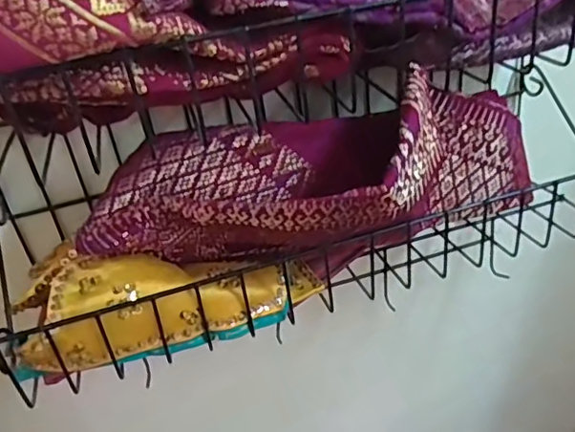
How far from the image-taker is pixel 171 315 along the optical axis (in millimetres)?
306

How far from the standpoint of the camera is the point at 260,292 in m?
0.327

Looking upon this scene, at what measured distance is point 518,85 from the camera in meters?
0.431

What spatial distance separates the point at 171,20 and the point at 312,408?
656 mm

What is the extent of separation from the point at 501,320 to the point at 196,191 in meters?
0.546

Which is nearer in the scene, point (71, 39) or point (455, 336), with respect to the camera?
point (71, 39)

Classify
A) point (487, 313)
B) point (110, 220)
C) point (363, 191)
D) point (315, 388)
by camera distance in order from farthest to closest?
point (315, 388), point (487, 313), point (110, 220), point (363, 191)

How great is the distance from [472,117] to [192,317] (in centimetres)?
21.1

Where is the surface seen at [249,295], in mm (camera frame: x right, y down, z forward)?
(-23, 48, 325)

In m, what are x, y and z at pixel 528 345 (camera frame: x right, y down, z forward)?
(0.313, 0.168, 0.695)

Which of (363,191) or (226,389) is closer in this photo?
(363,191)

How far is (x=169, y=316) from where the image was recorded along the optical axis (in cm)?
30.6

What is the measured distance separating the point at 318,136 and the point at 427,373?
1.808ft

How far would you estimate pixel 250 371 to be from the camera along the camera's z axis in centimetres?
78.5

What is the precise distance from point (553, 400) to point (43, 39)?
713mm

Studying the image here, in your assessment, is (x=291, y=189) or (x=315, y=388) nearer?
(x=291, y=189)

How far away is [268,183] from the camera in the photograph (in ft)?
1.022

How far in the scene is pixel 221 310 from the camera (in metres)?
0.315

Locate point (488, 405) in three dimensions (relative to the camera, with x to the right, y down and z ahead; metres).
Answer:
(0.271, 0.256, 0.723)

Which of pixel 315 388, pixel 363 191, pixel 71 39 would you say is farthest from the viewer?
pixel 315 388

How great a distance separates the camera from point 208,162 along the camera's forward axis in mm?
299

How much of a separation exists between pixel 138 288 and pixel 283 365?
1.727 feet

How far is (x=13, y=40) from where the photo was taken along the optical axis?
0.218m
